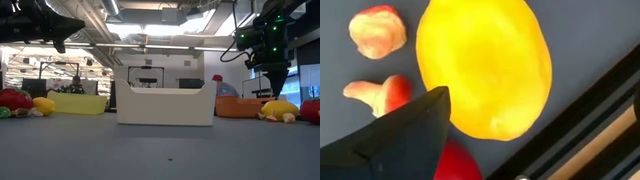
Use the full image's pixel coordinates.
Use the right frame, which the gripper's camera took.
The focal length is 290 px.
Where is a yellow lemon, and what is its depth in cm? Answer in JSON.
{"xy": [484, 57], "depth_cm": 13.0}
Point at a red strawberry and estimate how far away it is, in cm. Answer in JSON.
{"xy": [452, 177], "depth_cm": 15.1}
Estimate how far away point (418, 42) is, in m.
0.139
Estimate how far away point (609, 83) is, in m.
0.203
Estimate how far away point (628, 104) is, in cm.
20.0
